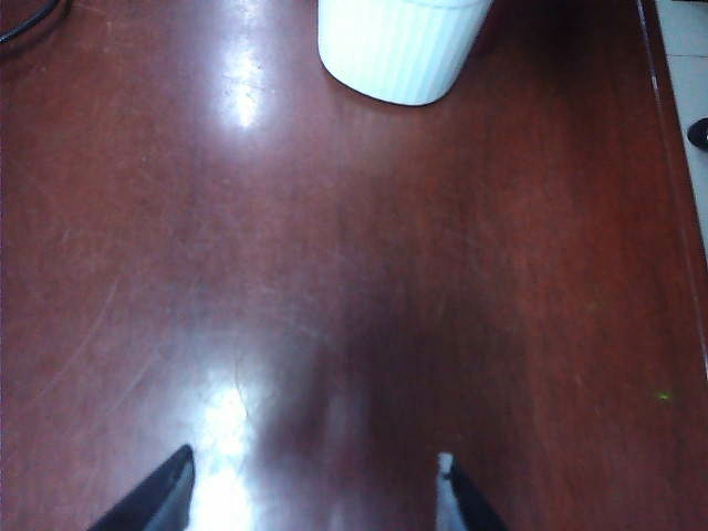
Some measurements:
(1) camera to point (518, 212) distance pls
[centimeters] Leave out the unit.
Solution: 28.6
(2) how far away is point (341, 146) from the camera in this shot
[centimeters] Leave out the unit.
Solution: 28.7
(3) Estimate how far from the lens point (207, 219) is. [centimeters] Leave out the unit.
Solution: 27.2
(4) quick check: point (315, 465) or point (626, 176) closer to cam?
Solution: point (315, 465)
